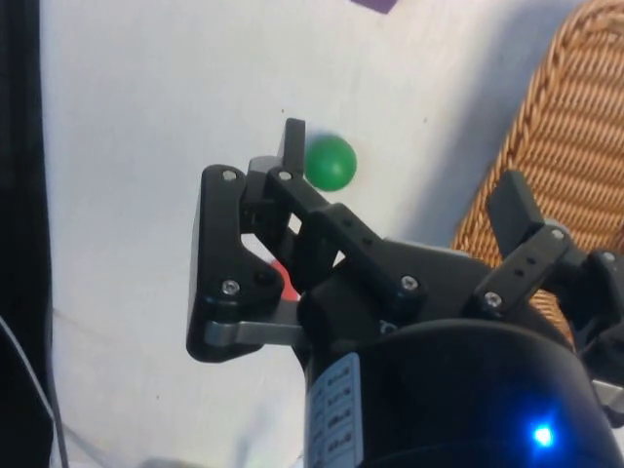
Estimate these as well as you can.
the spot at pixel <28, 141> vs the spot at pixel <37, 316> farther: the spot at pixel <37, 316>
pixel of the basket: <575, 117>
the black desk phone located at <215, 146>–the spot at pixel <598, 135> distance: not in the image
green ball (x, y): <331, 162>
